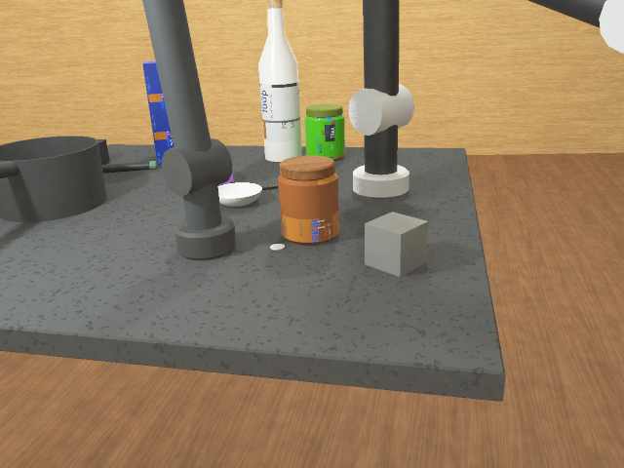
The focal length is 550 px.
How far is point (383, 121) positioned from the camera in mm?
818

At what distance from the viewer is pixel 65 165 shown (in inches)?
32.30

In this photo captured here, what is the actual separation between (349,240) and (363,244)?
2.2cm

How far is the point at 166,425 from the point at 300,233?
1091mm

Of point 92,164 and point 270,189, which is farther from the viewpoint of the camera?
point 270,189

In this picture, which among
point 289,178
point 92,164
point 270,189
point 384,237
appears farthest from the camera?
point 270,189

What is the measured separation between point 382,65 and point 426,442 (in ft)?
3.440

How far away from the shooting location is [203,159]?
2.110 ft

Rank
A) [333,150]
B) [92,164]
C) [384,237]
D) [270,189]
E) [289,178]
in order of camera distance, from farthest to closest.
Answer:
1. [333,150]
2. [270,189]
3. [92,164]
4. [289,178]
5. [384,237]

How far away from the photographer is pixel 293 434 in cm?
150.7

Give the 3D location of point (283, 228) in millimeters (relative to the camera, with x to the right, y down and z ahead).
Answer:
(-37, -7, 717)

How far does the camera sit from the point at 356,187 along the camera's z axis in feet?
2.901

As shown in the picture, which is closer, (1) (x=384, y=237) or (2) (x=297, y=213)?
(1) (x=384, y=237)

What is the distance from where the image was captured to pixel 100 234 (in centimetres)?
77.3

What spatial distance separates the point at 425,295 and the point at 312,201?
0.190m

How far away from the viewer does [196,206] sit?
66.5 cm

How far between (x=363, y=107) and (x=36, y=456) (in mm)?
1289

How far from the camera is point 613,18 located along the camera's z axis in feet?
1.865

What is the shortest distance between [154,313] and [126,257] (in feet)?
0.523

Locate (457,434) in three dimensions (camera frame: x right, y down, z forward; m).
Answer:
(0.391, 0.537, 1.483)

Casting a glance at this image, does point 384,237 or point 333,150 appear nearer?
point 384,237

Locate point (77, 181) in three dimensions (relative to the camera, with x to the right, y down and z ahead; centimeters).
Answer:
(-35.6, -7.9, 84.1)

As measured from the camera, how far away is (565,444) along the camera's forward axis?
56.54 inches
